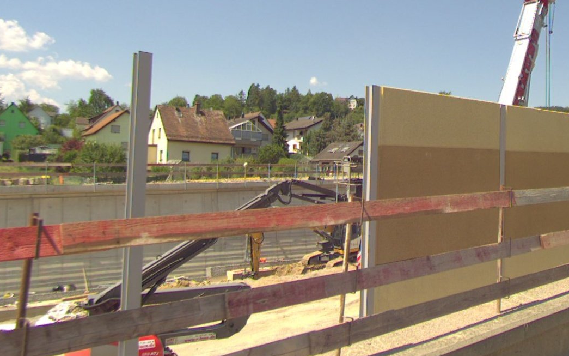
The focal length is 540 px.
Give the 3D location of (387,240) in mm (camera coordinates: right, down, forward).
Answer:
(2258, 1297, 11636)

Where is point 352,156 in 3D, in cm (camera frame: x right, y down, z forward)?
(169, -52, 1331)

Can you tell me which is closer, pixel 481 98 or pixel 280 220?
pixel 481 98

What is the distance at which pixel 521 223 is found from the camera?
581 inches

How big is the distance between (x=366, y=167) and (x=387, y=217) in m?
1.14

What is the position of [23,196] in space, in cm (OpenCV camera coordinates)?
(-1243, 79, 2777)

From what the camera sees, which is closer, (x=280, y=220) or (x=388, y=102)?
(x=388, y=102)

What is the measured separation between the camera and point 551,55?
87.3 feet

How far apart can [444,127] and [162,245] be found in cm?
2169

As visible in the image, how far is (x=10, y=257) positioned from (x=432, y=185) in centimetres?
2187

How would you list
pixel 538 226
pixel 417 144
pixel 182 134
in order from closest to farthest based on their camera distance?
pixel 417 144
pixel 538 226
pixel 182 134

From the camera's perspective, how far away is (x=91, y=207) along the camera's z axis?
96.0 ft

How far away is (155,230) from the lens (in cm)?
3107

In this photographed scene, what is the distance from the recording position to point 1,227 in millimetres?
26973

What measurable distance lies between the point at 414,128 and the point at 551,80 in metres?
18.5

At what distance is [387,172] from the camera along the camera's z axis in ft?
38.2

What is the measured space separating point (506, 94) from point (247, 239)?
50.3 ft

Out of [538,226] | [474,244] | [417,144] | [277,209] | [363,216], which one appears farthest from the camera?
[277,209]

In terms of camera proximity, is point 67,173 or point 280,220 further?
point 280,220

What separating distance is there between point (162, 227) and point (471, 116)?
21710 mm

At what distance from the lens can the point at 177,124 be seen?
69.7m

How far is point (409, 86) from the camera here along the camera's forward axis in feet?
38.5

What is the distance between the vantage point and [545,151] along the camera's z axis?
51.0 feet
